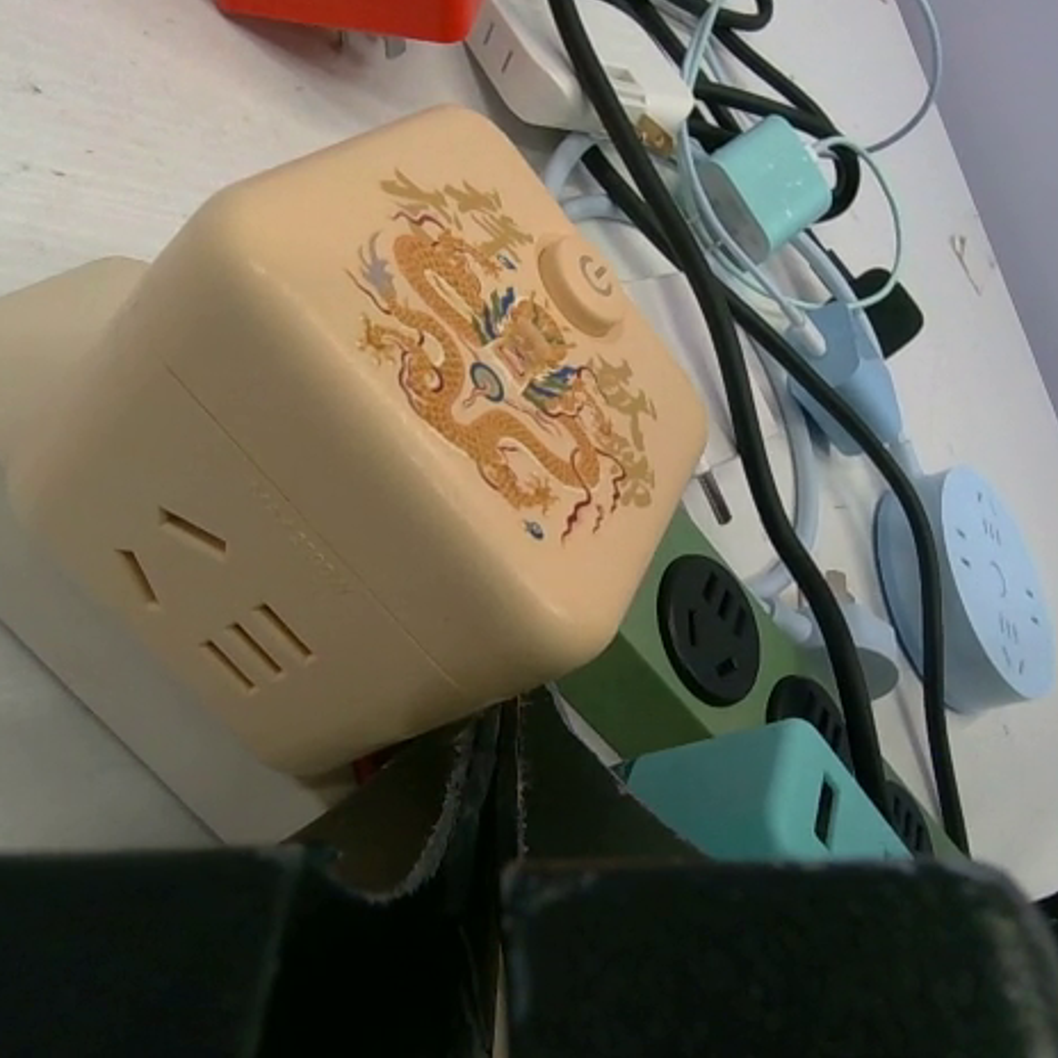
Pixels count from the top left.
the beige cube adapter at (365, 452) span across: 2.2 in
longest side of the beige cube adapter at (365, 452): 3.9 in
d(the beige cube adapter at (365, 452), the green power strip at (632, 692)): 5.4 in
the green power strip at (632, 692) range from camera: 8.1 in
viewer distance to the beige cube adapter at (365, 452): 3.2 in
